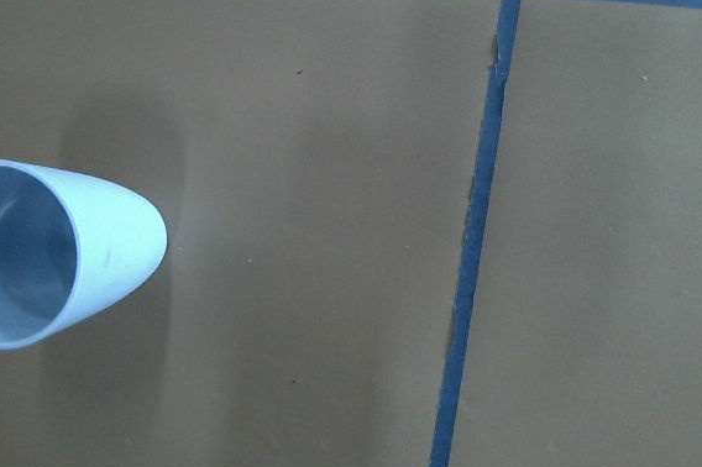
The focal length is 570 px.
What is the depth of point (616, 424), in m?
0.299
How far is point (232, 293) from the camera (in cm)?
32.9
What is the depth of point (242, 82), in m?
0.326
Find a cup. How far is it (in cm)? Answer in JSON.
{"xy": [42, 246], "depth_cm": 31.1}
